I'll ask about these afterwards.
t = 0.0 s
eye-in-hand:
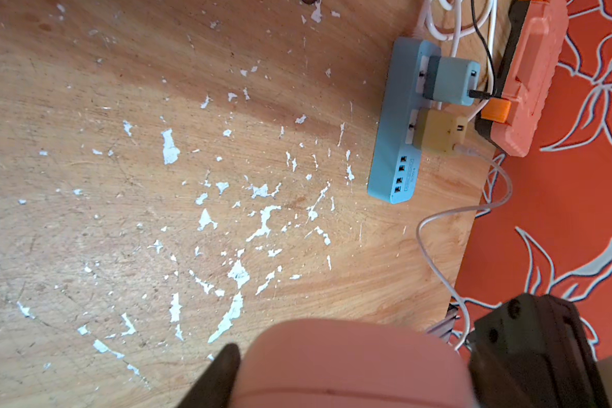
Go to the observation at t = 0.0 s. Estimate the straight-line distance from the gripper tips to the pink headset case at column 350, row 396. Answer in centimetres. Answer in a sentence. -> The gap from the gripper tips to the pink headset case at column 350, row 396 is around 3cm.
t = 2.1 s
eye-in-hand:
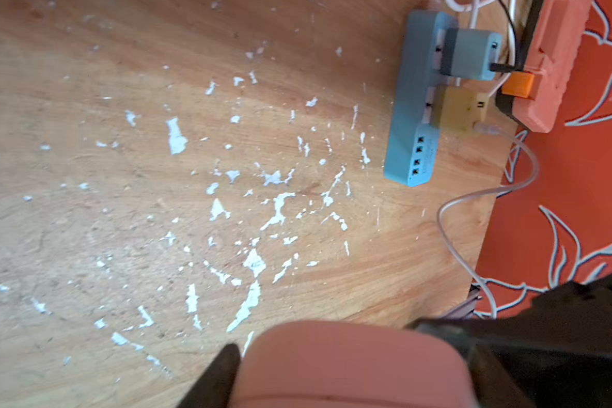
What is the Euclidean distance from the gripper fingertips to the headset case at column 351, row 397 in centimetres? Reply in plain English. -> Distance from the fingertips to the headset case at column 351, row 397: 3cm.
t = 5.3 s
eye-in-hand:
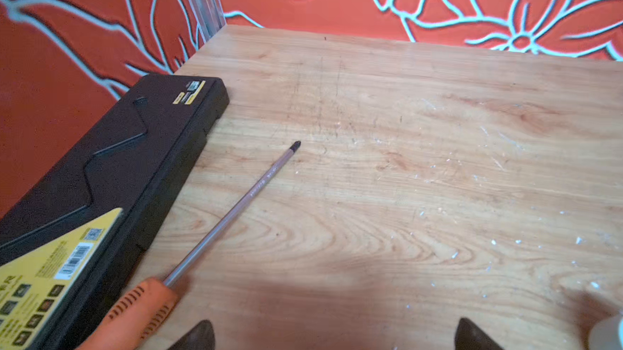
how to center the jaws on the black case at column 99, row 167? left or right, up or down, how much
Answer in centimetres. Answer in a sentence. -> Centering the claw on the black case at column 99, row 167 means moving it 18cm to the left and 2cm up.
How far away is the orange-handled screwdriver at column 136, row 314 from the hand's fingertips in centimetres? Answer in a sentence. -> Measured at the fingertips, my distance to the orange-handled screwdriver at column 136, row 314 is 11cm.
